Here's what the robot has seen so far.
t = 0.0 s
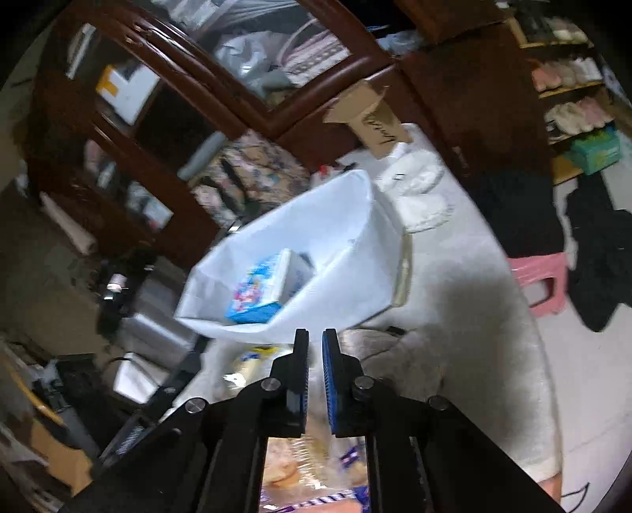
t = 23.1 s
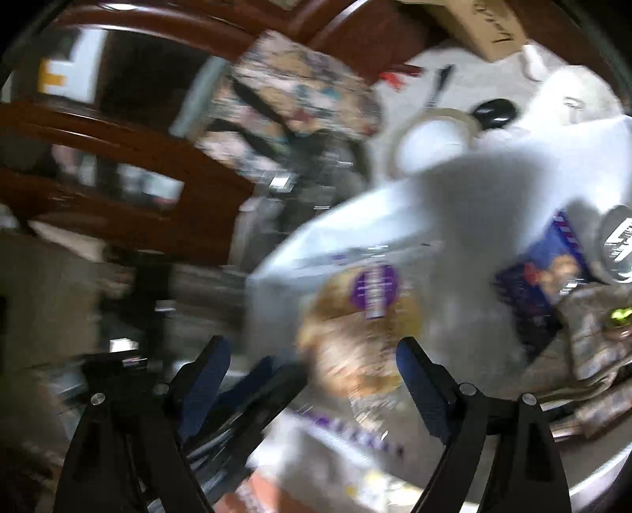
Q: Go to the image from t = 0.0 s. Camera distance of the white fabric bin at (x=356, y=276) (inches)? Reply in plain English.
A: The white fabric bin at (x=356, y=276) sits about 7.4 in away.
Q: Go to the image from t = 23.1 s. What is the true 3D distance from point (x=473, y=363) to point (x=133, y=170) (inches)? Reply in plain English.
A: My estimate is 38.0 in.
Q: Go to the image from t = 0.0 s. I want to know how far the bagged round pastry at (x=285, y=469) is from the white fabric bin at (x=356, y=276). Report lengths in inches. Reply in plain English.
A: I'd say 6.8 in.
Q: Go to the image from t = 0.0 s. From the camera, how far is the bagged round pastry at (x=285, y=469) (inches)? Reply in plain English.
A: The depth is 6.0 in.
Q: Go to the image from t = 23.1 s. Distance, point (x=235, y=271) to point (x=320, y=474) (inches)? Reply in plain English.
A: It's about 12.2 in.
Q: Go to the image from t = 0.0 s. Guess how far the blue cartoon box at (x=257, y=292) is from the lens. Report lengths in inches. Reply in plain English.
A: The camera is 11.9 in from the blue cartoon box at (x=257, y=292).
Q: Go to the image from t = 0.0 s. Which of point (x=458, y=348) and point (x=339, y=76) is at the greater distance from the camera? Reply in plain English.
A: The farther one is point (x=339, y=76).
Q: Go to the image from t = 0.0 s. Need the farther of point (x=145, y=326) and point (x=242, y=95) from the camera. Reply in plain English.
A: Point (x=242, y=95), I'd say.
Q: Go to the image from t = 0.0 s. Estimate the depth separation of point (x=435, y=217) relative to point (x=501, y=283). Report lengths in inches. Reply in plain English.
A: 3.1 in more distance.
